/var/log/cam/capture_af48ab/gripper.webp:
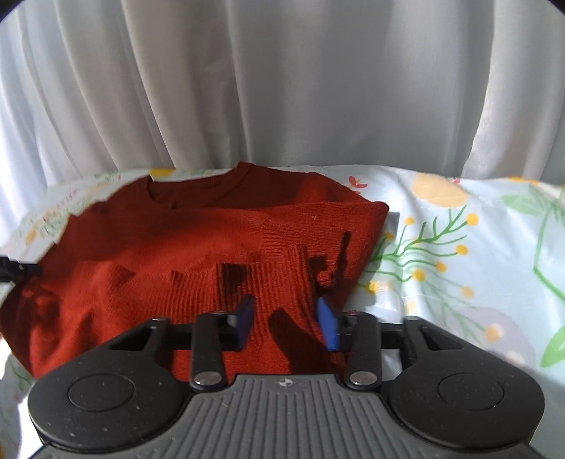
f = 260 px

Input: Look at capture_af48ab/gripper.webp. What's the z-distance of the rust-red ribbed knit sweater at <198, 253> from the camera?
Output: 24.6 centimeters
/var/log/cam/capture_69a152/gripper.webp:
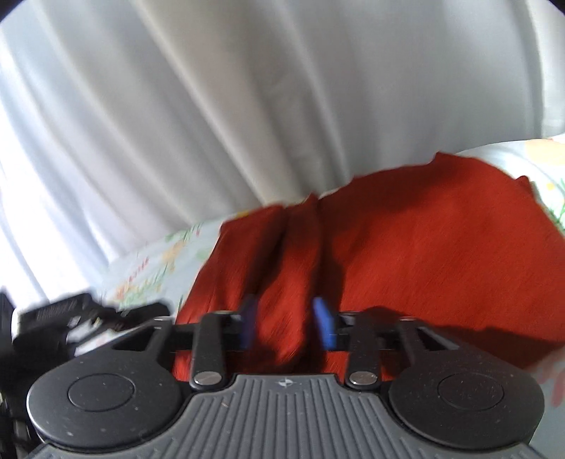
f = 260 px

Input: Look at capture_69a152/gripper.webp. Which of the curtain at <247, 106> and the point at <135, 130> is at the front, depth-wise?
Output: The curtain at <247, 106>
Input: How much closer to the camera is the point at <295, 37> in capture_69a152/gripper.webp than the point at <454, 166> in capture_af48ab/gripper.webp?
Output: 6.7 centimeters
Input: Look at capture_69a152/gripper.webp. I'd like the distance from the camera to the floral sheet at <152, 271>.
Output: 48.2 centimeters
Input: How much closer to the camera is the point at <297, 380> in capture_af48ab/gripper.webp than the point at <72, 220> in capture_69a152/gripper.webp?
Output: 55.6 centimeters
